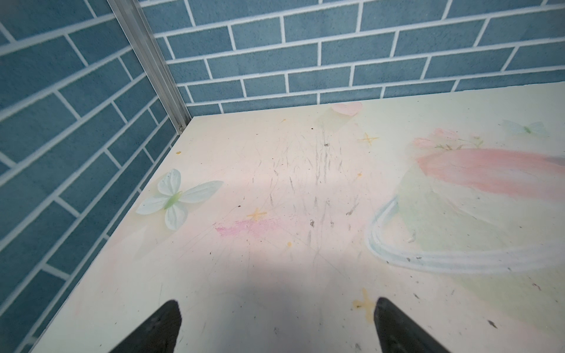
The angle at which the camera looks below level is 43 degrees.
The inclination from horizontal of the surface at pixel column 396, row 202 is 0 degrees.
